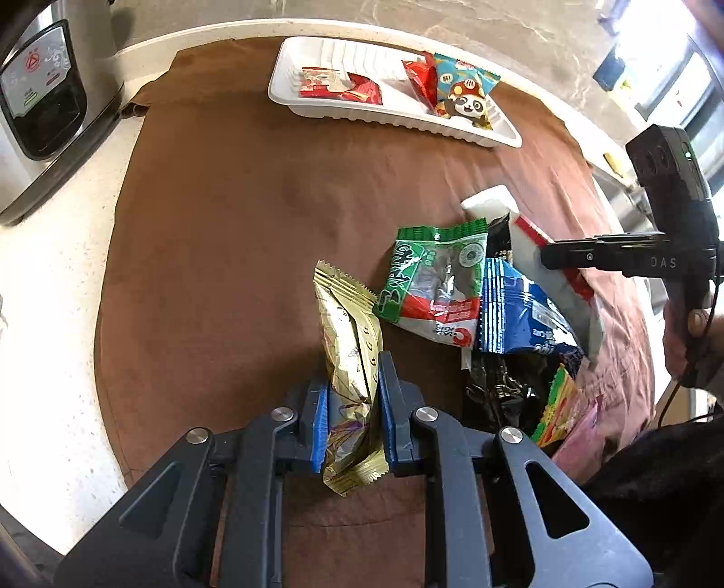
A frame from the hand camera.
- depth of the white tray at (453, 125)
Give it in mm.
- Around 223 millimetres.
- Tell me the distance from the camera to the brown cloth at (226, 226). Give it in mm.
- Around 163 millimetres.
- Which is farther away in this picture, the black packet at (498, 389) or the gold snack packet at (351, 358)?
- The black packet.
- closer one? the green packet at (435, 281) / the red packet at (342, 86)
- The green packet.
